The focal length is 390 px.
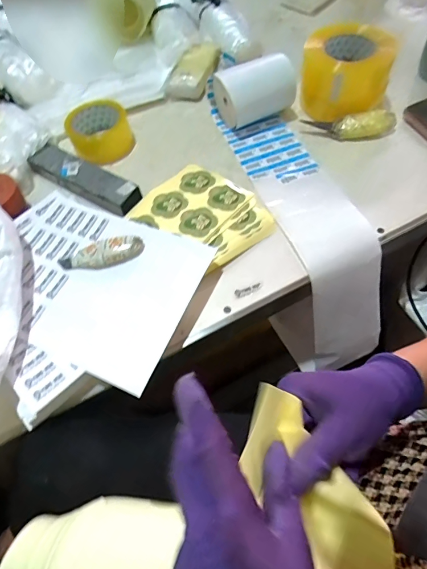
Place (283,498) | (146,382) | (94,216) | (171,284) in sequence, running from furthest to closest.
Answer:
1. (94,216)
2. (171,284)
3. (146,382)
4. (283,498)

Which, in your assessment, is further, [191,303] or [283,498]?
[191,303]

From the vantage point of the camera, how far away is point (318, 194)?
57.1cm

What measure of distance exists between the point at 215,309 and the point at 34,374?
0.724ft

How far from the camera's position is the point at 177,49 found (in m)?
0.71

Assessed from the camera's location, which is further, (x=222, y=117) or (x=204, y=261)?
(x=222, y=117)

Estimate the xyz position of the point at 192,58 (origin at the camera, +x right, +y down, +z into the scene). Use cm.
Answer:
(-3.8, -41.3, 70.6)

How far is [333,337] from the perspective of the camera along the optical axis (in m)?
0.56

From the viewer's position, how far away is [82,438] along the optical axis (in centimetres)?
43.4

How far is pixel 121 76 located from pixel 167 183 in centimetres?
25.9

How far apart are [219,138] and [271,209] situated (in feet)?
0.59

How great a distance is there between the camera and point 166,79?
695mm

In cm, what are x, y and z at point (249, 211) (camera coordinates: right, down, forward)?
(5.0, -10.3, 54.7)

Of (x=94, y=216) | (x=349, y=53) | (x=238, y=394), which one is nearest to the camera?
(x=94, y=216)

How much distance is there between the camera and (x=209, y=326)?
0.48 metres

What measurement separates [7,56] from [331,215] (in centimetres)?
61.1

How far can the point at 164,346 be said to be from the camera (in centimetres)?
45.6

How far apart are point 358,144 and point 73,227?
456 millimetres

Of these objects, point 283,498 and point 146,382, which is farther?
point 146,382

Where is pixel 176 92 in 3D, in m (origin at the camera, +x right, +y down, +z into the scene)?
(-0.067, -0.345, 0.696)

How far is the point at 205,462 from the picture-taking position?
225 millimetres

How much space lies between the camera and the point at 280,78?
0.62m

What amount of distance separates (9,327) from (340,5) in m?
0.81
